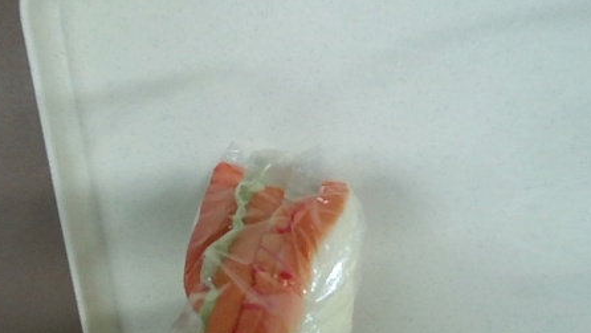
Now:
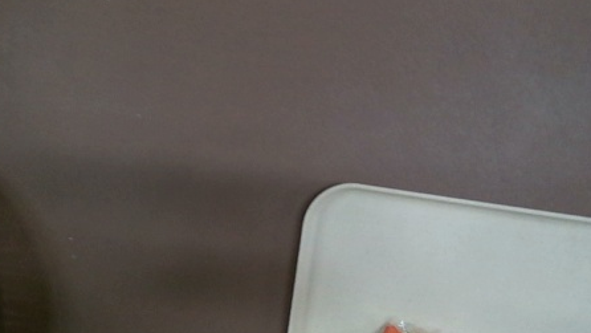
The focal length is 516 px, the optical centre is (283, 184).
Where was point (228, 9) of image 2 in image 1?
out of view
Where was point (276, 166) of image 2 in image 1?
out of view
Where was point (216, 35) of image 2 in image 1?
out of view
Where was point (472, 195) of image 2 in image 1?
out of view
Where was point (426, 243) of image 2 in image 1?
out of view
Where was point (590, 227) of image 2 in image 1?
out of view
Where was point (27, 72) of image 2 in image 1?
out of view
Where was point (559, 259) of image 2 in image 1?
out of view
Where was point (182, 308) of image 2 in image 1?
out of view
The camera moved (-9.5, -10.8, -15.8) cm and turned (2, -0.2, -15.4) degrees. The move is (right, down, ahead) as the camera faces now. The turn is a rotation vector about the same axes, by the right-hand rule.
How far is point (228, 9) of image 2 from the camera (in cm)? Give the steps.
In image 1: out of view, so can't triangulate
Depth ≈ 36.7 cm
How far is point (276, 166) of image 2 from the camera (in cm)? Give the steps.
In image 1: out of view, so can't triangulate
Depth ≈ 37.2 cm
